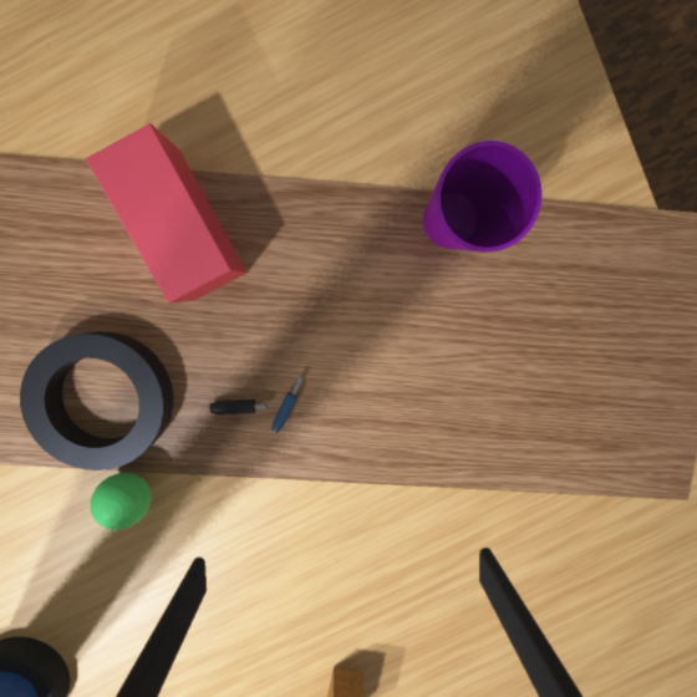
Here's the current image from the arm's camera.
**What's the spatial distance between the ball at (120, 500) and the block at (166, 214)?**
0.228 m

**What depth would a depth sensor at the camera report for the cup at (483, 199)?**
0.347 m

**How far back from the lens is pixel (654, 439)?**
0.403 m

**Please identify which of the block at (166, 214) and pixel (556, 352) is nearest the camera.**
The block at (166, 214)

**what depth is pixel (649, 238) at**
0.377 m

**Distance between pixel (8, 6) and the plug at (285, 407) please**
0.382 m

**Now find how far pixel (654, 439) is from the cup at (483, 199).**
0.275 m

**distance camera the plug at (285, 407)**
0.375 m

